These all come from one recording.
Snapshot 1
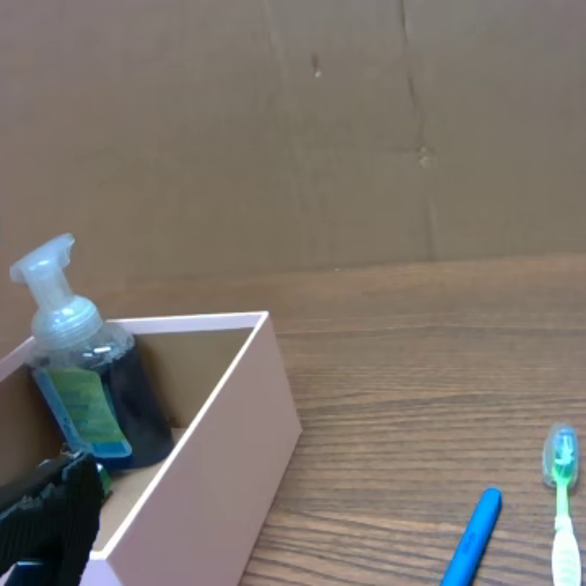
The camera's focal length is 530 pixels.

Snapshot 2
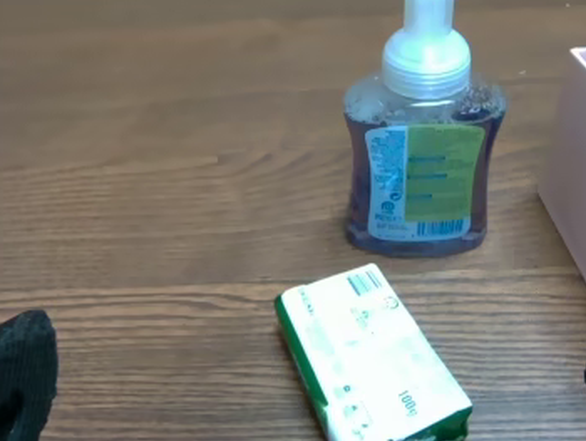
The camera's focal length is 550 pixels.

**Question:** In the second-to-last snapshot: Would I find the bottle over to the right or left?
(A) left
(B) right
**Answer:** A

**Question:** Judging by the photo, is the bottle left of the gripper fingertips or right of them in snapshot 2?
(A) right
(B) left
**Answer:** A

